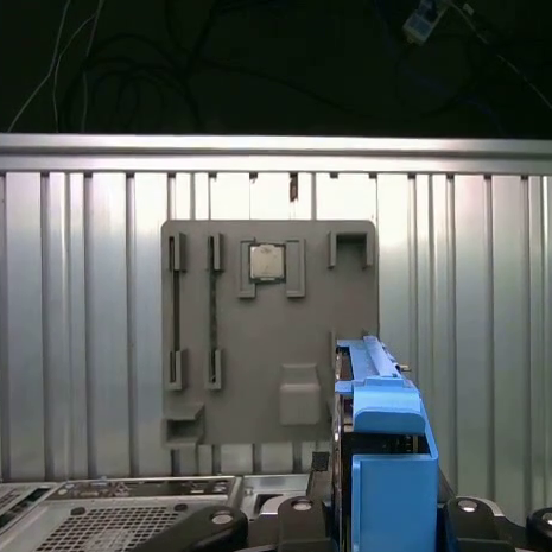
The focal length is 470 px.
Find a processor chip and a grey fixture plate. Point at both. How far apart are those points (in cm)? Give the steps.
Processor chip: pixel (267, 262), depth ≈ 44.9 cm
Grey fixture plate: pixel (232, 393), depth ≈ 45.4 cm
Gap in the image plane ≈ 13.1 cm
Depth gap = 45.4 − 44.9 = 0.5 cm
Distance = √(gap in the image plane² + depth gap²) = √(13.1² + 0.5²) = 13.1 cm
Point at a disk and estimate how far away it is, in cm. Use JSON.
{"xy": [386, 451], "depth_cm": 11.3}
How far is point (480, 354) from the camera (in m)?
0.487
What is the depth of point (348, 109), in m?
1.309
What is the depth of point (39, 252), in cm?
45.0
